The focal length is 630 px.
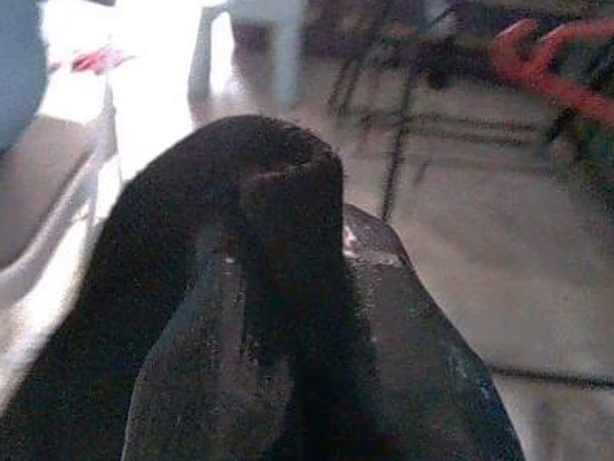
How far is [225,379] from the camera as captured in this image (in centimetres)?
6.1

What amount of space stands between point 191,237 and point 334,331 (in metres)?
0.033

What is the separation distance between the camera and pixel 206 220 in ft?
0.284

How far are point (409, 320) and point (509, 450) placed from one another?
15 mm

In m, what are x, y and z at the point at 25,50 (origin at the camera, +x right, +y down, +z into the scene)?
(-0.332, -0.212, 0.710)

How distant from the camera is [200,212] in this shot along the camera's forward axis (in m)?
0.093

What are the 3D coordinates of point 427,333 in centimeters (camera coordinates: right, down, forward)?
(1.2, 1.1, 6.8)

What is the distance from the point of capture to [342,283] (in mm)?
70

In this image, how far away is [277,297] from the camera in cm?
7.0

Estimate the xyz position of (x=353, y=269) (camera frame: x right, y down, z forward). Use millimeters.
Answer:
(5, 4, 72)

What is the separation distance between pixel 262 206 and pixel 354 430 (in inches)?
0.97

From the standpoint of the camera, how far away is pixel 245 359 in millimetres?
63

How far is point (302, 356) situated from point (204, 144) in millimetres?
46

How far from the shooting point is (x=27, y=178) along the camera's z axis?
72.9cm

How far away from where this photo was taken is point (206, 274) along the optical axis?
0.071m

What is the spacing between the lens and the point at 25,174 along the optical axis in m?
0.736

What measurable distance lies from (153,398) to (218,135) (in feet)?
0.162

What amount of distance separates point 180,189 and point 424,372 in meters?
0.051
